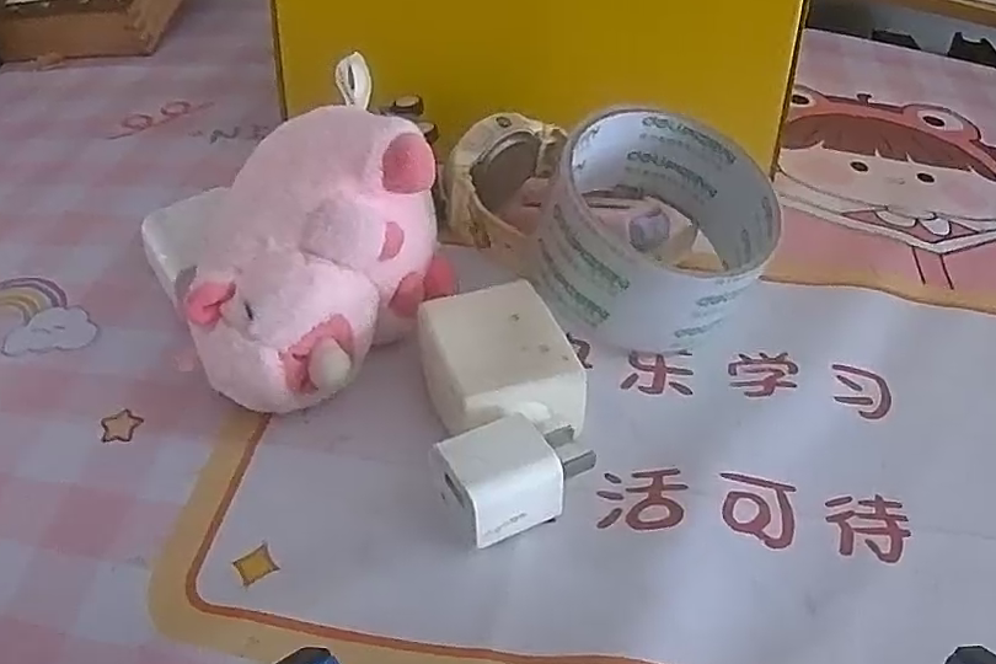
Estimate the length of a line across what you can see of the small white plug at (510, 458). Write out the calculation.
Actual size ≈ 3.1 cm
Edges: (495, 421), (536, 524)
Size in the image = √((536 − 495)² + (524 − 421)²) = 111 px
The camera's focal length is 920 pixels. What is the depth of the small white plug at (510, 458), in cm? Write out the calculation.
Distance from the camera = focal length × actual size ÷ size in the image = 920 × 3.1 ÷ 111 = 25.7 cm
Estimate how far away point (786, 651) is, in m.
0.24
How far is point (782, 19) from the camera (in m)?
0.34
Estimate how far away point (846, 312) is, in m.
0.36
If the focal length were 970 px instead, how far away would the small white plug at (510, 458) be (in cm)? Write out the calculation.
Distance from the camera = focal length × actual size ÷ size in the image = 970 × 3.1 ÷ 111 = 27.1 cm
